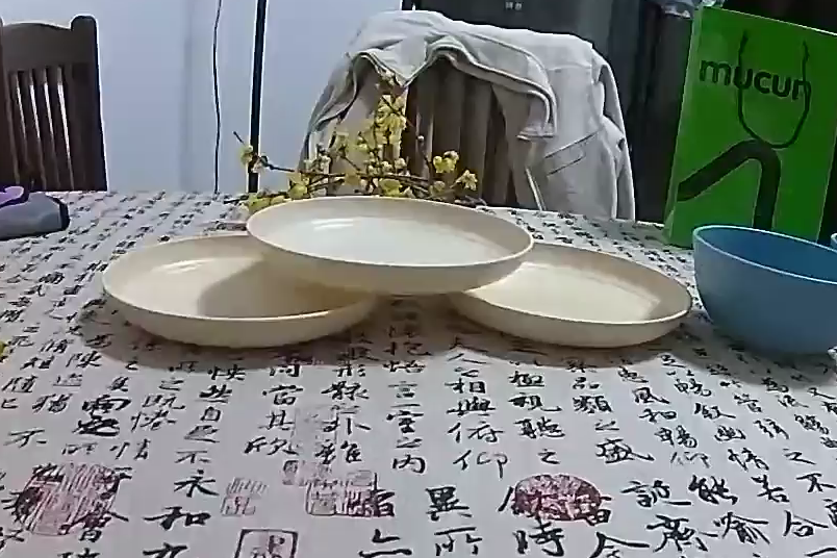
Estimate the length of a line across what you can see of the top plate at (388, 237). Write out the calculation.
Real size ~ 19.4 cm
Edges: (254, 238), (526, 254)
Size in pixels = sqrt((526 - 254)**2 + (254 - 238)**2) = 272 px
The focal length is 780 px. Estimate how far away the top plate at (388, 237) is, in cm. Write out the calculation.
Distance from the camera = focal length * real size / size in pixels = 780 * 19.4 / 272 = 55.6 cm
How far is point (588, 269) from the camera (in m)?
0.65
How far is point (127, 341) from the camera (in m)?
0.46
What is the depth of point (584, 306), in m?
0.60
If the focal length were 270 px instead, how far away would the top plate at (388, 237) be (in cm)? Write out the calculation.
Distance from the camera = focal length * real size / size in pixels = 270 * 19.4 / 272 = 19.3 cm
